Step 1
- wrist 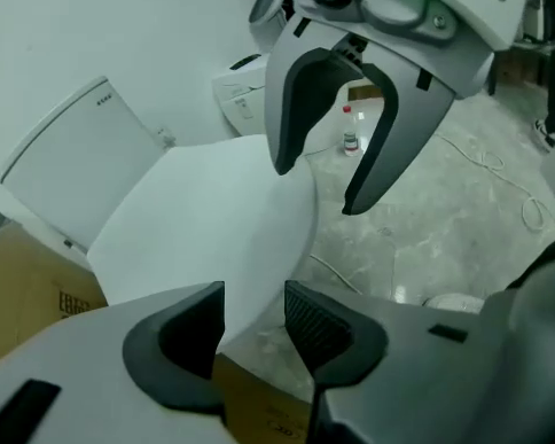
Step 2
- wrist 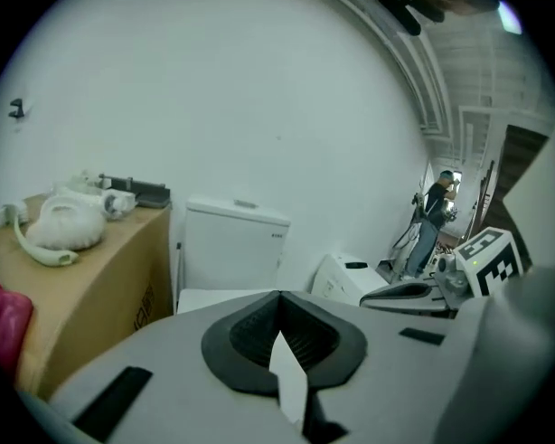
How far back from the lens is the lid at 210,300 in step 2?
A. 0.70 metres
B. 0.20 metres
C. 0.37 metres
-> C
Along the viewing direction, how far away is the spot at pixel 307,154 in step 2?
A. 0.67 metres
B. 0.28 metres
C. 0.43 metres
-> A
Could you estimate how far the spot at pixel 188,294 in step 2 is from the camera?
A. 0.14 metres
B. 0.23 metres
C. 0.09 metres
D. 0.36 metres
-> D
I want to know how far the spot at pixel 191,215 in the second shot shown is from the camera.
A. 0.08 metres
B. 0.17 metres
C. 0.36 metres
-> C
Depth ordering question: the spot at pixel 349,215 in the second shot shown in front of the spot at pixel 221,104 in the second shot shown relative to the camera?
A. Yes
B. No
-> B
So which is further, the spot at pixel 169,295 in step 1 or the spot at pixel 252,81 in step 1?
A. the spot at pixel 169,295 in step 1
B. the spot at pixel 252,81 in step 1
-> B
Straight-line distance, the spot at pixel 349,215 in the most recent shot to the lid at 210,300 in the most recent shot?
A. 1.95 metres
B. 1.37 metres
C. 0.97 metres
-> C
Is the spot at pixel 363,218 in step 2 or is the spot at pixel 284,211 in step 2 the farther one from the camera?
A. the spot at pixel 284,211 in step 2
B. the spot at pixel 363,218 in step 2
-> B
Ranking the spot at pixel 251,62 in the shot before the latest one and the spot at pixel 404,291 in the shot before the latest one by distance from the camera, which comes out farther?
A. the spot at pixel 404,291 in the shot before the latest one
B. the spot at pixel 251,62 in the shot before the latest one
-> B
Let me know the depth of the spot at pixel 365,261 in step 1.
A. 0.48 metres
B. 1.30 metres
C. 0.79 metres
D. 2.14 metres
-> A
